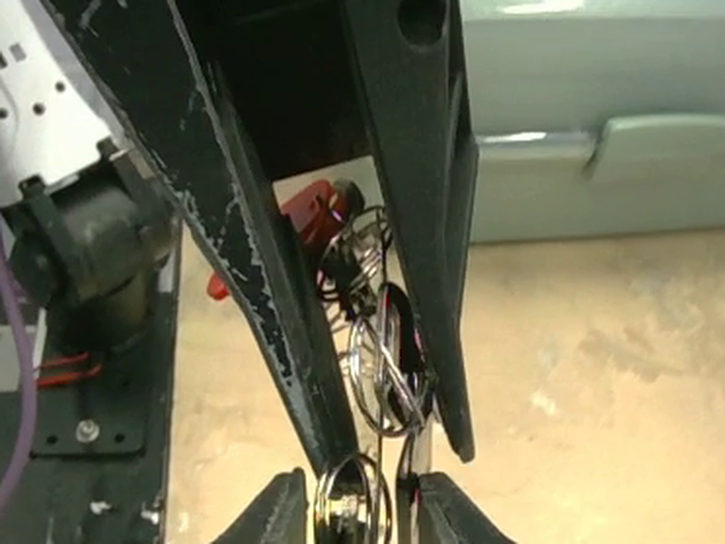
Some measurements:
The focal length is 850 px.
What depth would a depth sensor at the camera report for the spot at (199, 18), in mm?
156 mm.

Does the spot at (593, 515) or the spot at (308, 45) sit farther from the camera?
The spot at (593, 515).

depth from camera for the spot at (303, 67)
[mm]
172 mm.

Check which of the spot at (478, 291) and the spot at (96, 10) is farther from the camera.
The spot at (478, 291).

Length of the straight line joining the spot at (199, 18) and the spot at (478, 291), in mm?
494 mm.

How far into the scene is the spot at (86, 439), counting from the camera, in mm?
518 mm.

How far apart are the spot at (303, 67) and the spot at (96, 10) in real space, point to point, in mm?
50 mm.

